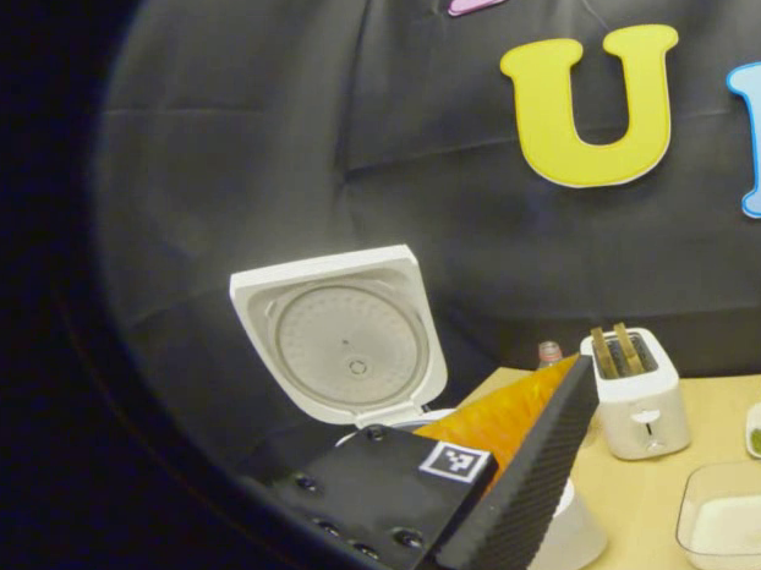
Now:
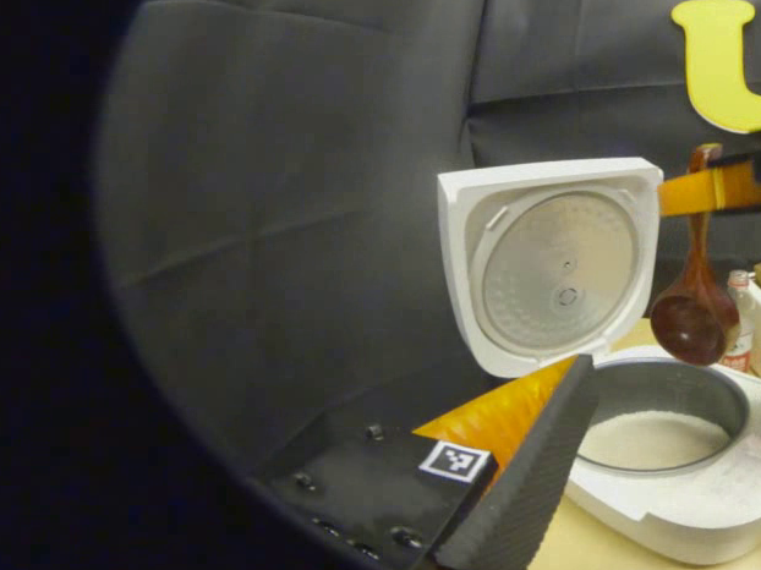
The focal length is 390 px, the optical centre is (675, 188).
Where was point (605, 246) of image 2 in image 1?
[379, 329]
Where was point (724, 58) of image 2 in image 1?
[554, 106]
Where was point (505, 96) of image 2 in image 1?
[368, 162]
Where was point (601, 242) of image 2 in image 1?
[373, 326]
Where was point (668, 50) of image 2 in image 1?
[504, 103]
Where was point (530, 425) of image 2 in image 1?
on the gripper
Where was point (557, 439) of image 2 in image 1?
on the gripper
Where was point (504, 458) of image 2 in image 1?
on the gripper
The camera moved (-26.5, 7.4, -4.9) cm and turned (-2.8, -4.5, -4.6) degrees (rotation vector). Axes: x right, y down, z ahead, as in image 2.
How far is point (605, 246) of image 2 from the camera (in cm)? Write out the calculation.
In image 1: (379, 329)
Lens distortion: too large to triangulate
Depth ~ 42.5 cm
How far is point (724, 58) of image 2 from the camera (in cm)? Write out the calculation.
In image 1: (554, 106)
Lens distortion: too large to triangulate
Depth ~ 77.0 cm
